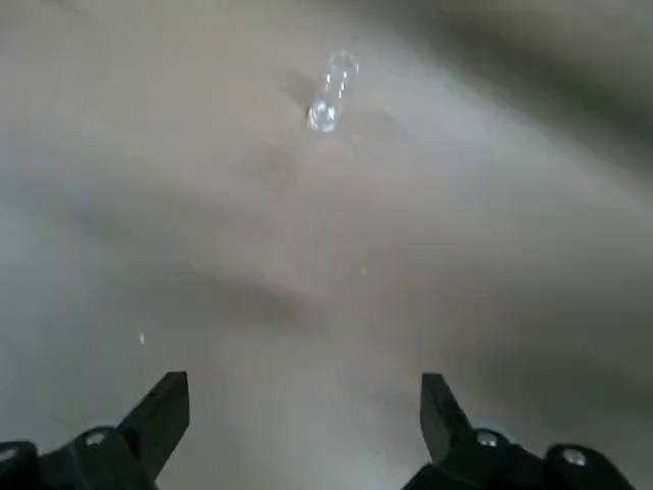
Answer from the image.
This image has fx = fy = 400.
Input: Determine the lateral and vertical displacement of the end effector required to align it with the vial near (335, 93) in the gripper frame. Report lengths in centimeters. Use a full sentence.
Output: Aligning the claw with the vial near (335, 93) in the tool frame takes 1.1 cm to the right and 16.9 cm up.
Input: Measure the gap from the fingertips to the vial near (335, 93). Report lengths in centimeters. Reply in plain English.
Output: Straight-line range from the fingertips to the vial near (335, 93): 29.0 cm.
